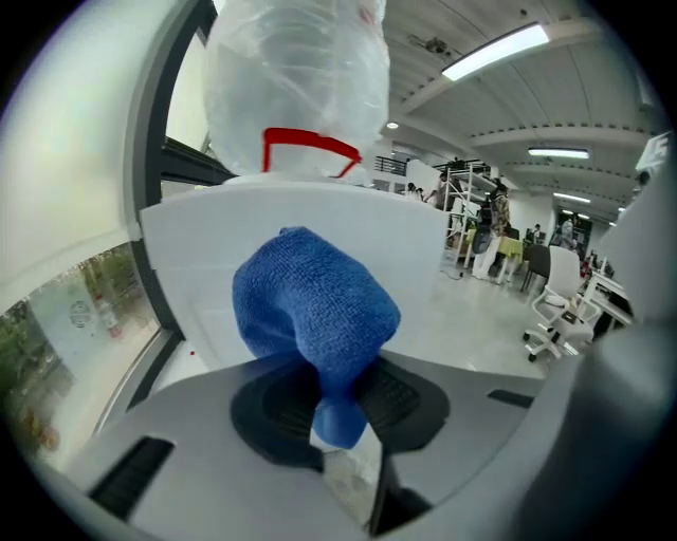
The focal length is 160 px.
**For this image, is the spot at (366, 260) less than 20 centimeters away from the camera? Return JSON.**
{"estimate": true}

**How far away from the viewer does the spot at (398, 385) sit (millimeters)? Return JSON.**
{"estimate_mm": 59}

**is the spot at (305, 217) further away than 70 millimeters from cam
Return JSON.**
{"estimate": true}

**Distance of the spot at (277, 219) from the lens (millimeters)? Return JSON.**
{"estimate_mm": 103}

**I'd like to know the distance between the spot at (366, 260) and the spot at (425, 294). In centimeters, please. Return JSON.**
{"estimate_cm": 9.2}

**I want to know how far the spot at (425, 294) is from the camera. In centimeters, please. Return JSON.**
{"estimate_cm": 16.8}

